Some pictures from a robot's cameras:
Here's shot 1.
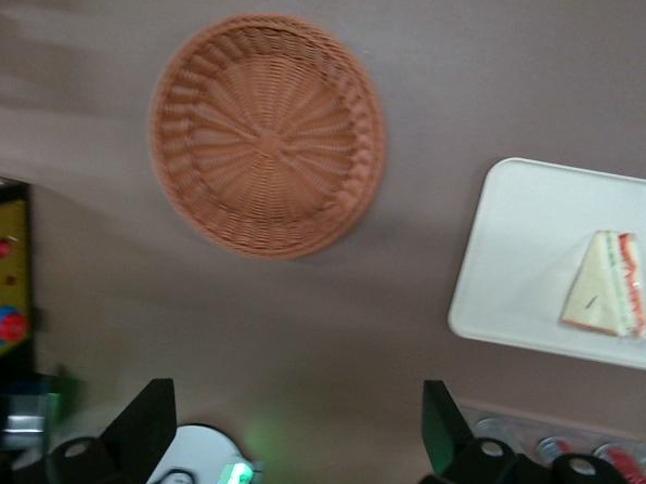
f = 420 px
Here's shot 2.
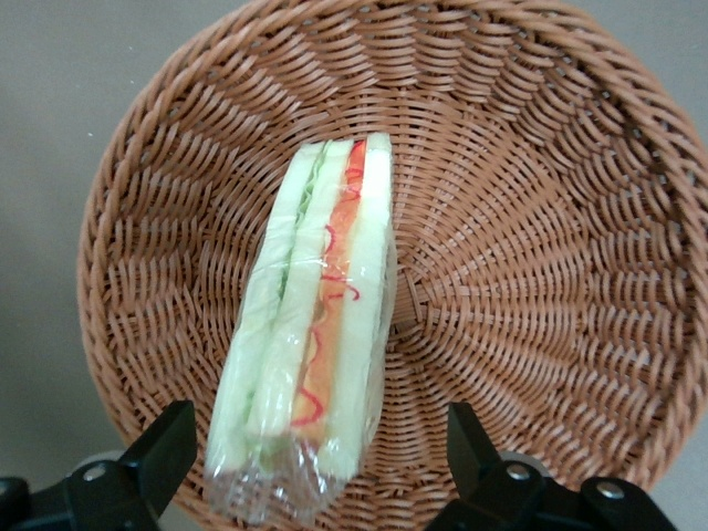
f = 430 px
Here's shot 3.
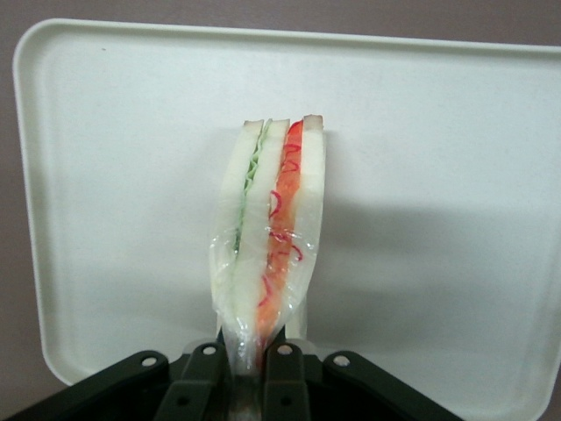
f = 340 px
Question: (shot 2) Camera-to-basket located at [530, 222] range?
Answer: 22.1 cm.

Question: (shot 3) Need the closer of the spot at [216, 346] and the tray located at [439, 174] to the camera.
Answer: The spot at [216, 346].

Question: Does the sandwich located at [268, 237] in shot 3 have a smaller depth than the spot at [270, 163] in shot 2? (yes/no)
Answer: Yes.

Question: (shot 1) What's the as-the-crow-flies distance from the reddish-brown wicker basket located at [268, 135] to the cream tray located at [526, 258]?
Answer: 39.0 cm.

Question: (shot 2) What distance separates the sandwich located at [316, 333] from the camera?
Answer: 14.4 cm.

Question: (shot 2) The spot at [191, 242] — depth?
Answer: 23.6 cm.

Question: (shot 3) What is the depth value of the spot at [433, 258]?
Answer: 23.6 cm.

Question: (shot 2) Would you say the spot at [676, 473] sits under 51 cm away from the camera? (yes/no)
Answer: Yes.

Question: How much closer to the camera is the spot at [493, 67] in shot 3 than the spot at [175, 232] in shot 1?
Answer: 41.4 cm.

